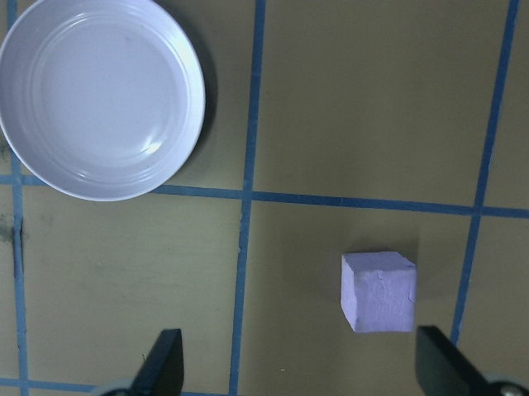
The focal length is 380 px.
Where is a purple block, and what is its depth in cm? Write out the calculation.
Pixel: (378, 280)
Endpoints: (378, 252), (378, 331)
Apparent size = 331 − 252 = 79 px
Physical size ≈ 7.7 cm
Distance = focal length × physical size / apparent size = 380 × 7.7 / 79 = 37.0 cm
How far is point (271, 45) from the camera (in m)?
0.370
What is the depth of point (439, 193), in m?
0.393
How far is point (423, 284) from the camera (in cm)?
40.9
